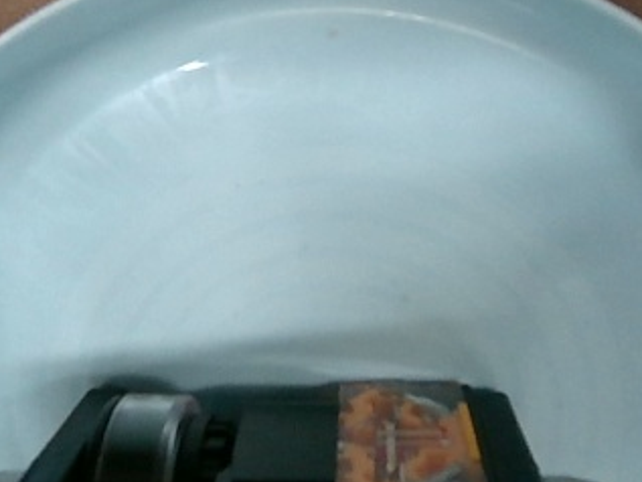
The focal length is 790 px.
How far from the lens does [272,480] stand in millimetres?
121

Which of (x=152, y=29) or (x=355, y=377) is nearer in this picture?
(x=152, y=29)

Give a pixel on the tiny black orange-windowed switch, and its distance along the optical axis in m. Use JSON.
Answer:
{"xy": [389, 478], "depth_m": 0.123}

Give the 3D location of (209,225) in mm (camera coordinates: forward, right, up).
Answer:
(141, -20, 3)

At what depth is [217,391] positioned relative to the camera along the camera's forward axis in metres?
0.152

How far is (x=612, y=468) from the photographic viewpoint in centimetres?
15.2

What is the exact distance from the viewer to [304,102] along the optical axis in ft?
0.429

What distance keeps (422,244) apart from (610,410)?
4.8 cm

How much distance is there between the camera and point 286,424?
0.441 feet

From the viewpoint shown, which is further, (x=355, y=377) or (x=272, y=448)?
(x=355, y=377)

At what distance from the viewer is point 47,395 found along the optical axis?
15.3 centimetres

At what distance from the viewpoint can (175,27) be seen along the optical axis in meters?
0.125

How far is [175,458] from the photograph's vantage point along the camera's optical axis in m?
0.130

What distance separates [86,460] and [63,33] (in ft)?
0.231

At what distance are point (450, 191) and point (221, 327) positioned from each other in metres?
0.049

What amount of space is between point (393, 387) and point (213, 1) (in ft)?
0.244

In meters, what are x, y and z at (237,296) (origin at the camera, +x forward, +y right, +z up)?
(0.145, -0.015, -0.010)
